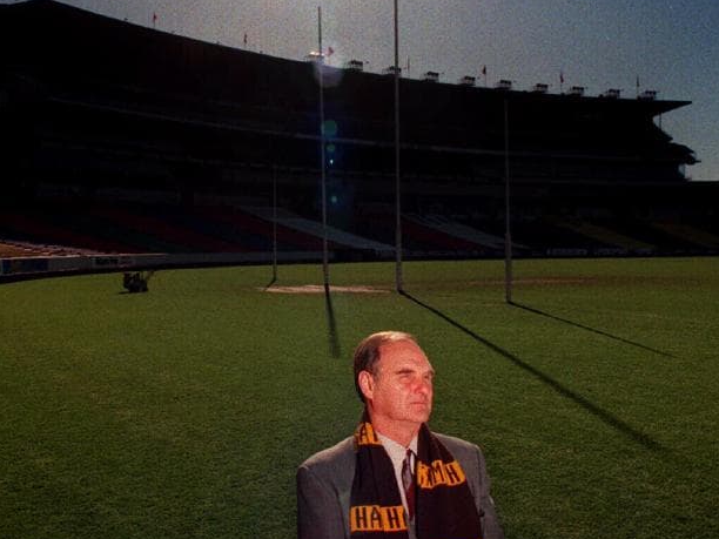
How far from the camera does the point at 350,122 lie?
75895mm

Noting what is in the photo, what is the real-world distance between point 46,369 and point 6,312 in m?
9.11

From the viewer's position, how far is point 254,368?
1136cm

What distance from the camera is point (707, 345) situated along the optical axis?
12897 mm

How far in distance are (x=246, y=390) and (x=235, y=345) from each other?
3.99m

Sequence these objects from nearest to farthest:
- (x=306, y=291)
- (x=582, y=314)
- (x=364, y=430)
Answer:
(x=364, y=430) → (x=582, y=314) → (x=306, y=291)

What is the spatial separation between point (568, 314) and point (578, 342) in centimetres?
534

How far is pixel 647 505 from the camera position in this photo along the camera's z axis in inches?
209

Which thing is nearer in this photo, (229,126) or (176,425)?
(176,425)

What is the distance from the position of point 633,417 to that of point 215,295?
19.2 meters

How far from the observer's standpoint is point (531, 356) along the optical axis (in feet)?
39.5

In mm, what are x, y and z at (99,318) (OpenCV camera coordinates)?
(-6197, 1180, 18018)

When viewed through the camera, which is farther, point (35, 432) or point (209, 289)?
point (209, 289)

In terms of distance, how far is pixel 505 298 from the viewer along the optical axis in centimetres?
2329

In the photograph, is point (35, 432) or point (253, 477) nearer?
point (253, 477)

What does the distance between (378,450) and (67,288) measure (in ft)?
94.1

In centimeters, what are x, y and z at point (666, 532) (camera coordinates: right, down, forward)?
(204, 175, 484)

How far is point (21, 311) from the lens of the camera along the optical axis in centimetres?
1969

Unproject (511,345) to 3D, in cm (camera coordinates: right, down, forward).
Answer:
(275, 138, 1329)

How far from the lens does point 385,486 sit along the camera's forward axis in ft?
7.60

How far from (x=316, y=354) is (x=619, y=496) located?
25.2ft

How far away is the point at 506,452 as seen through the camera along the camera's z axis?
669 cm

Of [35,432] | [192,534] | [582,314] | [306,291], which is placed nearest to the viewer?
[192,534]
